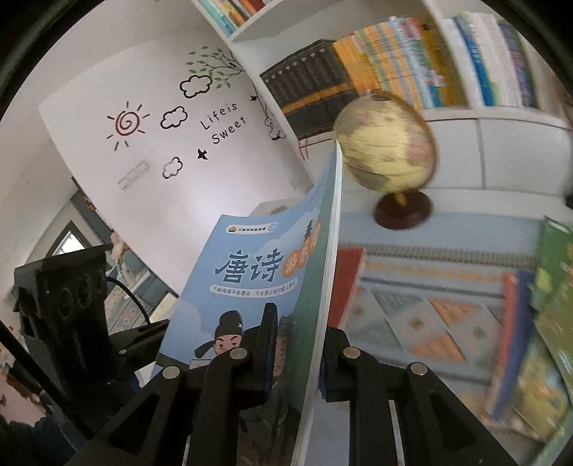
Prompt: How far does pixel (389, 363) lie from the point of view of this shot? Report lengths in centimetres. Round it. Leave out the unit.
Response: 25

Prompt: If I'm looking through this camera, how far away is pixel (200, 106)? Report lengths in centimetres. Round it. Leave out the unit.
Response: 137

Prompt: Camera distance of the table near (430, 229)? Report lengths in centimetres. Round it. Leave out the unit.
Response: 37

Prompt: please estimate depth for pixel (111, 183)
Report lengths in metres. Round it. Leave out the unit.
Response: 1.01

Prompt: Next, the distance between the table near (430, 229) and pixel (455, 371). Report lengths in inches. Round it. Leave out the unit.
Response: 11

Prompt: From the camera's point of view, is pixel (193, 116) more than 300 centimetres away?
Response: Nope.

